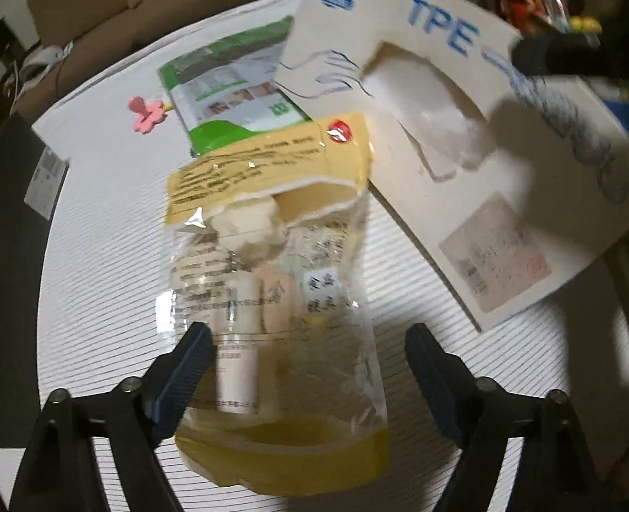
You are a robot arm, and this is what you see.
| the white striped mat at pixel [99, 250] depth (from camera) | 19.8 cm. |
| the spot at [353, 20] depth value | 14.0 cm. |
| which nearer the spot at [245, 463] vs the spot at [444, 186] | The spot at [245, 463]. |
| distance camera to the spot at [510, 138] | 10.3 cm. |
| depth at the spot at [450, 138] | 13.1 cm. |
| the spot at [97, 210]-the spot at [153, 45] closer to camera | The spot at [97, 210]. |
